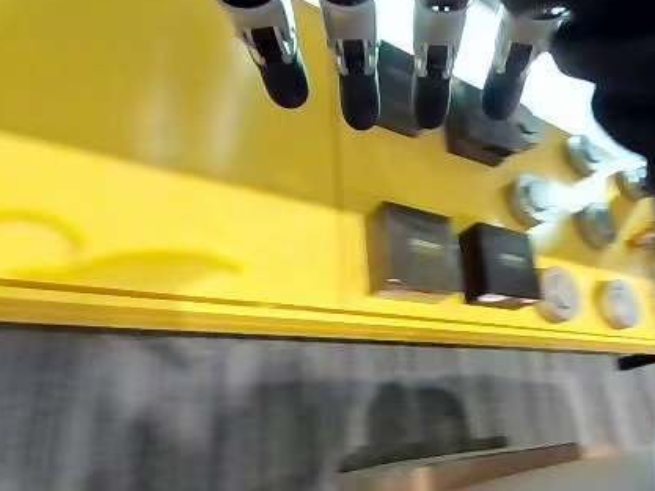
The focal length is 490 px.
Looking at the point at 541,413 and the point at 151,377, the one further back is the point at 541,413.
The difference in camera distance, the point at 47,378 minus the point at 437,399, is -9 inches.
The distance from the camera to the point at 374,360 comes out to 31 inches.
